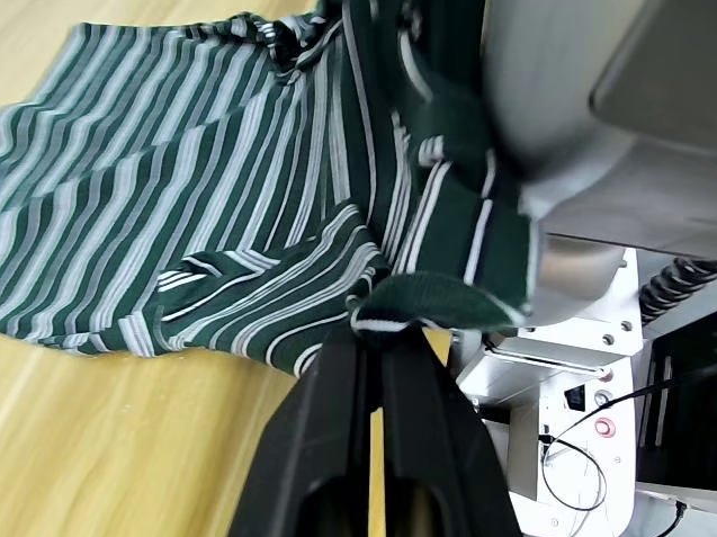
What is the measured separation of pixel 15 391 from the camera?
0.198 m

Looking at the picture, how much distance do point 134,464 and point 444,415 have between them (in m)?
0.197

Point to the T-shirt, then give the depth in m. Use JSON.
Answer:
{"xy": [372, 313], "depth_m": 0.075}

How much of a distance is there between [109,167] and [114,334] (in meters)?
0.132

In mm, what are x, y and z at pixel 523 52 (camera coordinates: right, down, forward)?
(40, -52, 86)

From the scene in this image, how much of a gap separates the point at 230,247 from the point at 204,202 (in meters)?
0.045

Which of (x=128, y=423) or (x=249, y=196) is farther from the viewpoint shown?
(x=249, y=196)

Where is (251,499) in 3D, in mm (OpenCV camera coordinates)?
(-17, 36, 51)

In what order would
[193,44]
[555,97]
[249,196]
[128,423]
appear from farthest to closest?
[193,44]
[249,196]
[128,423]
[555,97]

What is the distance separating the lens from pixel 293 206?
236 millimetres

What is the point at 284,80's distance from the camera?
30.1 cm

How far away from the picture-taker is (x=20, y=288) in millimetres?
222

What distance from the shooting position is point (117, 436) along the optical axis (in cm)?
18.5

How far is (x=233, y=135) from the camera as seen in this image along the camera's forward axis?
27.1 centimetres

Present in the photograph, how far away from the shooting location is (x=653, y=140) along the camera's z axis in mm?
76

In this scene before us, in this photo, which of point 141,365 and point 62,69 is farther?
point 62,69

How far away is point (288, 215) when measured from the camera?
233mm

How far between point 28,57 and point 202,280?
344 millimetres
